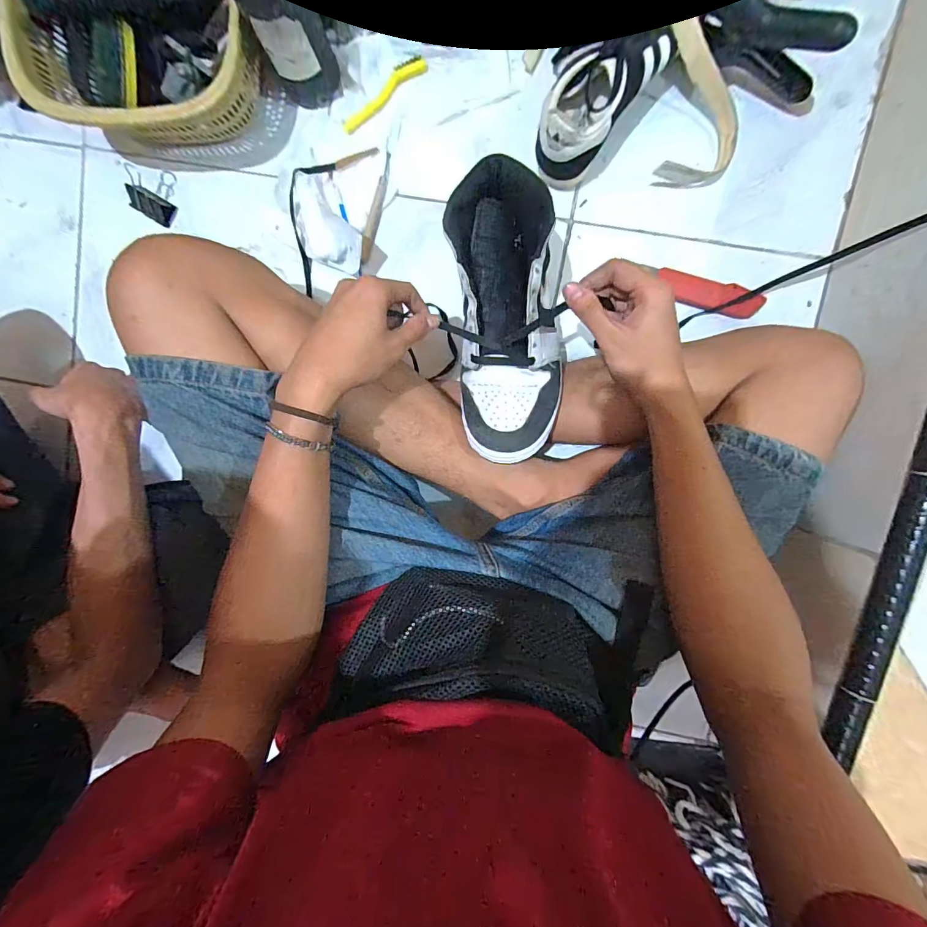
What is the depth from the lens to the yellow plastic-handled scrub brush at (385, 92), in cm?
45.8
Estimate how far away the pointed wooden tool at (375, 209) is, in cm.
47.8
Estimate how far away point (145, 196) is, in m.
0.468
